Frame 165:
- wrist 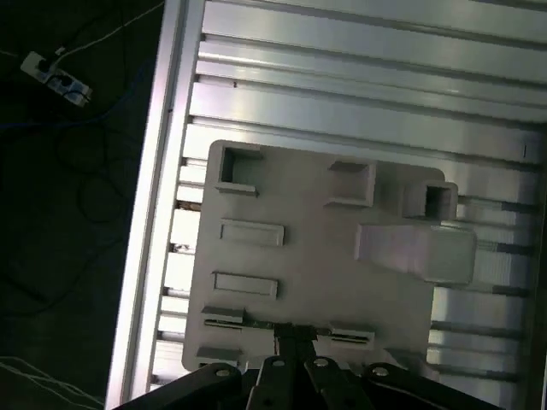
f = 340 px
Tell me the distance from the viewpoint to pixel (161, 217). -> Pixel (161, 217) has a depth from the camera of 0.309m.
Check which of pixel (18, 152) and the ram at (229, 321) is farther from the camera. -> Depth comparison of pixel (18, 152) and the ram at (229, 321): the farther is pixel (18, 152).
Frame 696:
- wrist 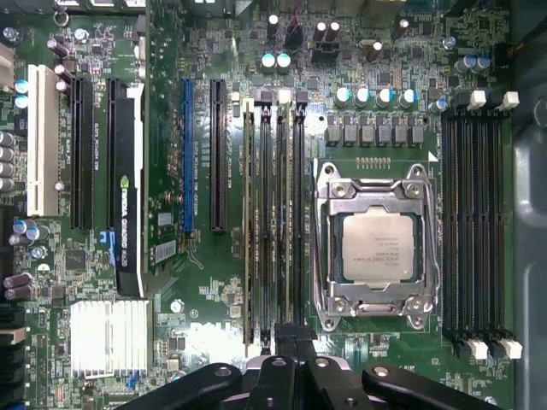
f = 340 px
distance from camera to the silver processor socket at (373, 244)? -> From the look of it, the silver processor socket at (373, 244) is 0.203m from the camera.
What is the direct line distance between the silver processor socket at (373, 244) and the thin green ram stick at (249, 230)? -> Straight-line distance, the silver processor socket at (373, 244) to the thin green ram stick at (249, 230): 0.074m.
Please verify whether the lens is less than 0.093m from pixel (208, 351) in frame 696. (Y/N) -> N
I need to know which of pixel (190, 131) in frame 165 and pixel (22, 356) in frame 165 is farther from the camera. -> Between pixel (190, 131) in frame 165 and pixel (22, 356) in frame 165, the greater distance from the camera belongs to pixel (22, 356) in frame 165.
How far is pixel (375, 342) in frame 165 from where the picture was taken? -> Looking through the camera, pixel (375, 342) in frame 165 is about 0.302m away.
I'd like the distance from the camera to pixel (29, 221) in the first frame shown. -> Seen from the camera, pixel (29, 221) in the first frame shown lies at a depth of 1.109m.
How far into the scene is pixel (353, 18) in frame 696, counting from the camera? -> The camera is separated from pixel (353, 18) in frame 696 by 0.210m.
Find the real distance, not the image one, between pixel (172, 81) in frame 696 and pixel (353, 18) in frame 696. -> The 3D distance between pixel (172, 81) in frame 696 and pixel (353, 18) in frame 696 comes to 0.123m.
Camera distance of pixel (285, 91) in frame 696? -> The camera's distance to pixel (285, 91) in frame 696 comes out to 0.190m.
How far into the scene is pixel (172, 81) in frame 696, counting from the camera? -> The range from the camera to pixel (172, 81) in frame 696 is 0.168m.
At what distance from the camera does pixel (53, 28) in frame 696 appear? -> The range from the camera to pixel (53, 28) in frame 696 is 0.205m.
